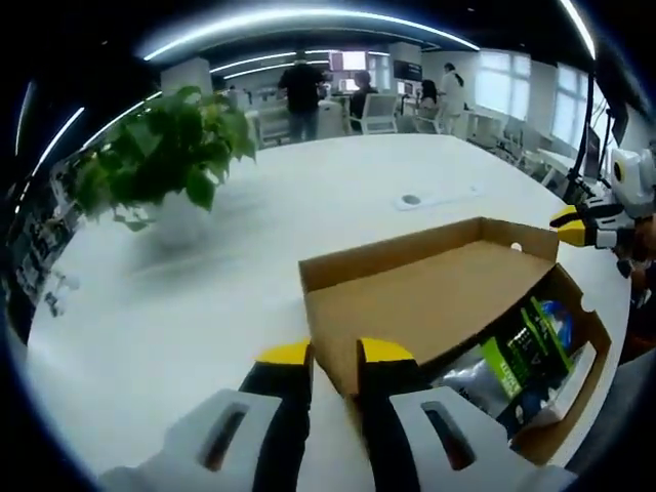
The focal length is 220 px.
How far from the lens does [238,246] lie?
35.6cm

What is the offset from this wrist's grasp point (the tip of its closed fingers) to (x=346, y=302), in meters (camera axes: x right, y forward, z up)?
(0.014, 0.088, -0.008)

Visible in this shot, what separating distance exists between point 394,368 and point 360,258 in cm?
18.5

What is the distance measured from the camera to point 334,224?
1.270 feet

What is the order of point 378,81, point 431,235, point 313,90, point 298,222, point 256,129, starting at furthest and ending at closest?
1. point 378,81
2. point 256,129
3. point 313,90
4. point 298,222
5. point 431,235

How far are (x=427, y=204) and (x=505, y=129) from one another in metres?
4.845

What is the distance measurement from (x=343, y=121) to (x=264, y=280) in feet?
9.492

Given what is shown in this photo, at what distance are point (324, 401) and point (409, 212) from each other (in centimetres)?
35.5

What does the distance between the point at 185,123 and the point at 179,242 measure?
0.779ft

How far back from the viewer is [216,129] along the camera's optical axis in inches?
11.31

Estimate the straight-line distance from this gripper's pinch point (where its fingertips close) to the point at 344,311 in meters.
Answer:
0.075

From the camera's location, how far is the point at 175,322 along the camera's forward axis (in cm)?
23.8

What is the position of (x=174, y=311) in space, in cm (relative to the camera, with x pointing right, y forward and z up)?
(-24.7, 25.3, -10.2)

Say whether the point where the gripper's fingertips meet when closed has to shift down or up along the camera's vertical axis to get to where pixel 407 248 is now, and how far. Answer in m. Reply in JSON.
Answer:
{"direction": "up", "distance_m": 0.045}

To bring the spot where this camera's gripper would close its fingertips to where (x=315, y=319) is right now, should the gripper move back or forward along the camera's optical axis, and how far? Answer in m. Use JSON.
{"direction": "forward", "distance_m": 0.068}

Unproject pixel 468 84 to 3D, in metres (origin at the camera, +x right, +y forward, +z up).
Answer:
(3.118, 3.295, 3.749)

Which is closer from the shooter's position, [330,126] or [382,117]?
[382,117]

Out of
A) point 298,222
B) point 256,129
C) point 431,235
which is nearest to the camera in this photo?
point 431,235

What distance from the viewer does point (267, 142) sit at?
2.660m

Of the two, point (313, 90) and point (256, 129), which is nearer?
point (313, 90)

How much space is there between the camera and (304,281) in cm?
24.8

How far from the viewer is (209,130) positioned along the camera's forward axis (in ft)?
0.923

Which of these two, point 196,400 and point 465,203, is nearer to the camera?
point 196,400

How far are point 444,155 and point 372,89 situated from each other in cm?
208.3

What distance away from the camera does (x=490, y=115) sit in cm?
328.8

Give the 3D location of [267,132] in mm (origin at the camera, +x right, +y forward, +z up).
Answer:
(-944, 2583, 1531)

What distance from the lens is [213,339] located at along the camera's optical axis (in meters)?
0.224
